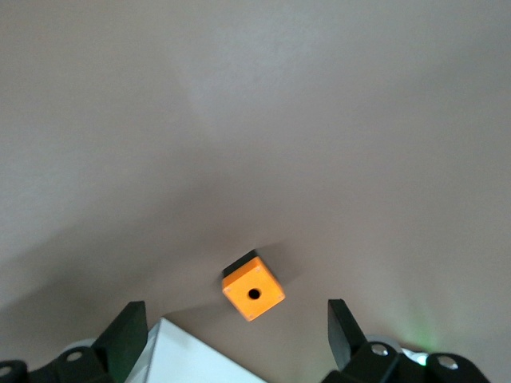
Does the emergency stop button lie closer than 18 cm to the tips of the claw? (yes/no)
No.
